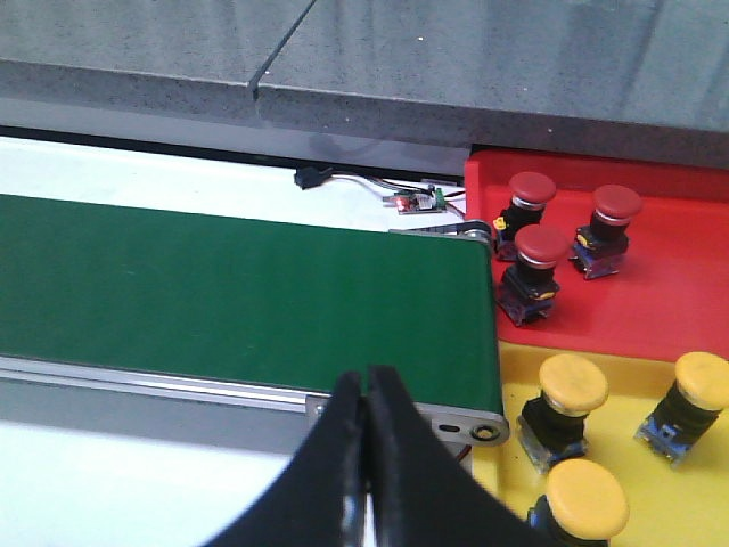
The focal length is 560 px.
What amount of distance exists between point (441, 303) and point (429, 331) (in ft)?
0.084

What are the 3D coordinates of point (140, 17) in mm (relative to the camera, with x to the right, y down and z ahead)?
(-261, -287, 671)

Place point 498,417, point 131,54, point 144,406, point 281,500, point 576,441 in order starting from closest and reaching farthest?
point 281,500 < point 498,417 < point 576,441 < point 144,406 < point 131,54

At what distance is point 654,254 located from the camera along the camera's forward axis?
508mm

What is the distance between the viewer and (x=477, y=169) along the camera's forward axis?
0.556 meters

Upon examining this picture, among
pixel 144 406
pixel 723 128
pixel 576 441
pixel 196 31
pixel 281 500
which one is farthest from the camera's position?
pixel 196 31

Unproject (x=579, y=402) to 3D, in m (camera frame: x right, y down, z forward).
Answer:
(0.119, 0.078, 0.308)

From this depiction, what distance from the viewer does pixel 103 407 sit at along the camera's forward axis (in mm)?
386

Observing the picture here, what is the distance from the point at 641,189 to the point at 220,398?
1.504ft

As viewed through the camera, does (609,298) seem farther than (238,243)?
Yes

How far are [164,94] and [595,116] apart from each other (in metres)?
0.417

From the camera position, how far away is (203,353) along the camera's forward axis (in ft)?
1.093

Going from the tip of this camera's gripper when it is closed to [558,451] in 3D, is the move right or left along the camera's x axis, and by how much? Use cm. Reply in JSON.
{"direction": "right", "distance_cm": 11.6}

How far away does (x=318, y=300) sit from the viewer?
1.212ft

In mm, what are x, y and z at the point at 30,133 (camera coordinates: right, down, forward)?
(-378, -144, 647)

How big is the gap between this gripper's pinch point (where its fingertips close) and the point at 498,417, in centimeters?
21.0

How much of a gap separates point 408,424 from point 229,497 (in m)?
0.291

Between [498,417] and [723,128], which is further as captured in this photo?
[723,128]

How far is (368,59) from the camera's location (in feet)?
1.971

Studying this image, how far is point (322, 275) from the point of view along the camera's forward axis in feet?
1.269

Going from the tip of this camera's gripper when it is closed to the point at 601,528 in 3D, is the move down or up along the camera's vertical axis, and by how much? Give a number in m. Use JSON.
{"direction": "down", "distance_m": 0.088}

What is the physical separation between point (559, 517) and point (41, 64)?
0.604m

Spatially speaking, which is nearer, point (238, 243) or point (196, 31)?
point (238, 243)

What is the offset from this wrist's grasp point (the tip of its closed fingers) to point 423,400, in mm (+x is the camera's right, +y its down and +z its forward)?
(32, 46, 197)

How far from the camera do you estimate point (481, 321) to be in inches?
14.11

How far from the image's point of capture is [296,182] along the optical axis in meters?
0.589

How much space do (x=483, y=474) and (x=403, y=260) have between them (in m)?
0.150
